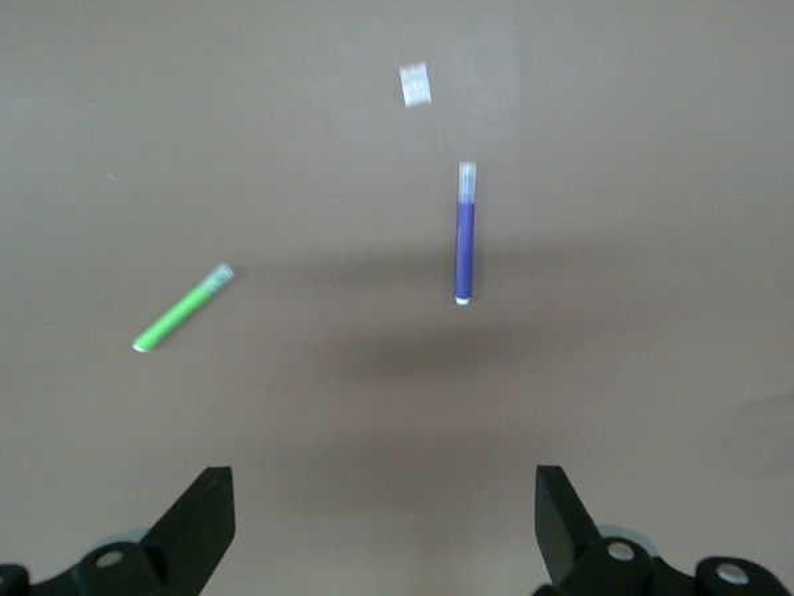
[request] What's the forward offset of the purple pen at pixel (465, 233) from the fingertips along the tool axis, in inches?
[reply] approx. 12.8 in
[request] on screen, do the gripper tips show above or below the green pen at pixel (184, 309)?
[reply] below
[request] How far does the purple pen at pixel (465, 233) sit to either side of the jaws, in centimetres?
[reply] right: 5.4 cm
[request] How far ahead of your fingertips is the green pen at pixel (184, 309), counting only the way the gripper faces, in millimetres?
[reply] approx. 347 mm
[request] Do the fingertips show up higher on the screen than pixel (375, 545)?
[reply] yes
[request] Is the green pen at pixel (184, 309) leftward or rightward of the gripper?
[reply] left
